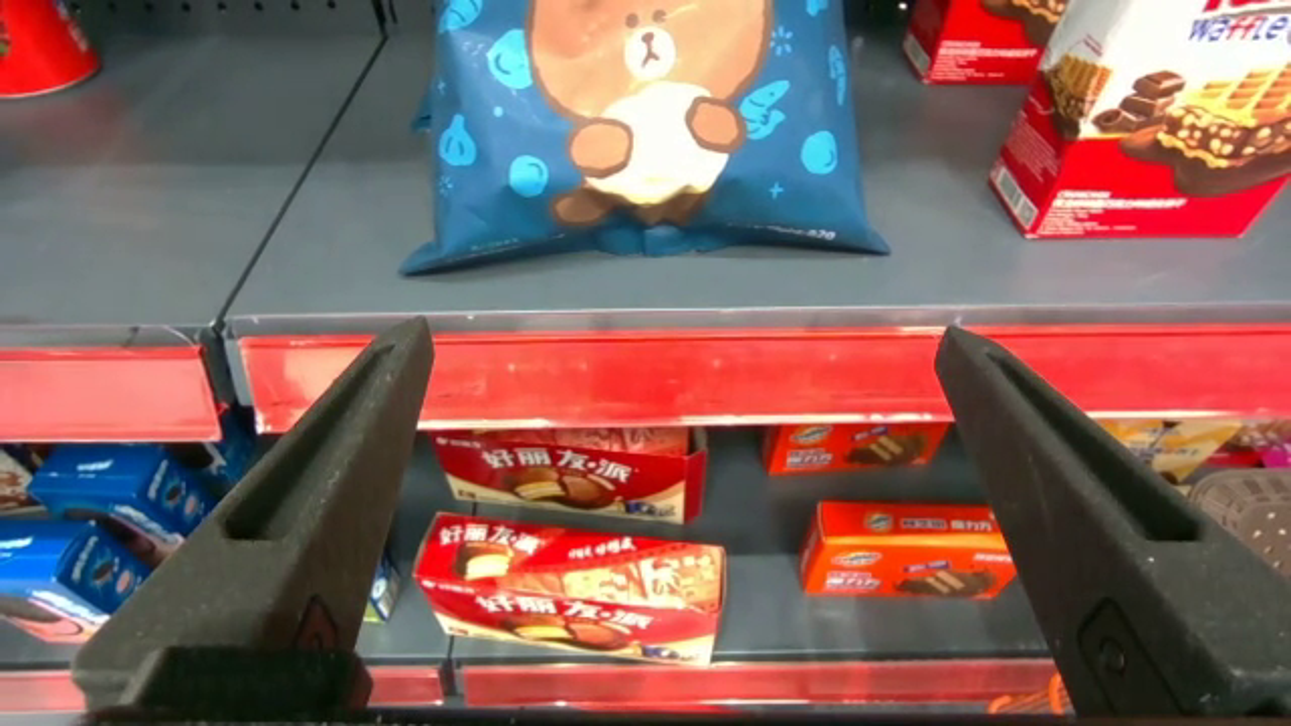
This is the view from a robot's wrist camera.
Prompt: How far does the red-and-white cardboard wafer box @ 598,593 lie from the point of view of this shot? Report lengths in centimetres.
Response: 49.8 centimetres.

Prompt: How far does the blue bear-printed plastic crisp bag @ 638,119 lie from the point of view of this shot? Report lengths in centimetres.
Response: 23.4 centimetres.

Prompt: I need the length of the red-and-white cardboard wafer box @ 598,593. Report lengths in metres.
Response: 0.236 metres.

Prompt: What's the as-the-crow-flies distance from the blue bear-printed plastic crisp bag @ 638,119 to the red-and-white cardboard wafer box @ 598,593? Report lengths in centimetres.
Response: 37.3 centimetres.

